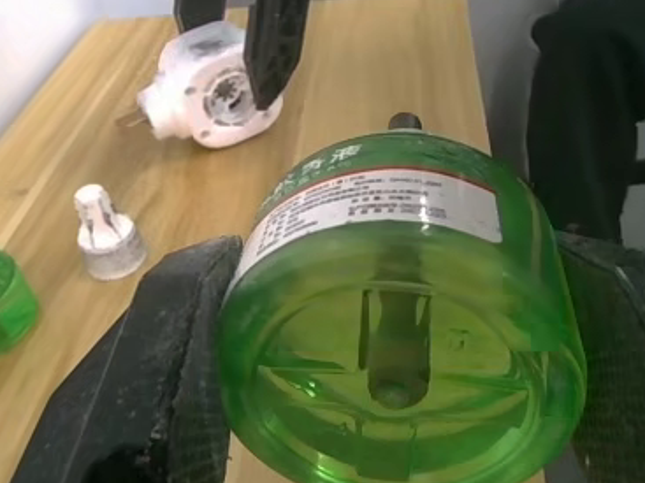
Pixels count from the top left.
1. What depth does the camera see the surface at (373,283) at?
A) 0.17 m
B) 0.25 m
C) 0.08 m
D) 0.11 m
C) 0.08 m
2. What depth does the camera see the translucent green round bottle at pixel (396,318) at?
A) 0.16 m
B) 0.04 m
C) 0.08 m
C) 0.08 m
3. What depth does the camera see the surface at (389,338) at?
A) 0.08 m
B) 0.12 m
A) 0.08 m
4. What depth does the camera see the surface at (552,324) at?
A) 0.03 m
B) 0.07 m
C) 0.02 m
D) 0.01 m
B) 0.07 m
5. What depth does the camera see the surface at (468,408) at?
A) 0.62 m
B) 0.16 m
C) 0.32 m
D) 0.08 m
D) 0.08 m
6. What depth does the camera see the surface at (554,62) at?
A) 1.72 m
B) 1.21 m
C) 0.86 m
C) 0.86 m
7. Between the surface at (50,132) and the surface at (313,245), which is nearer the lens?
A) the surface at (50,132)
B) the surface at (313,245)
B) the surface at (313,245)
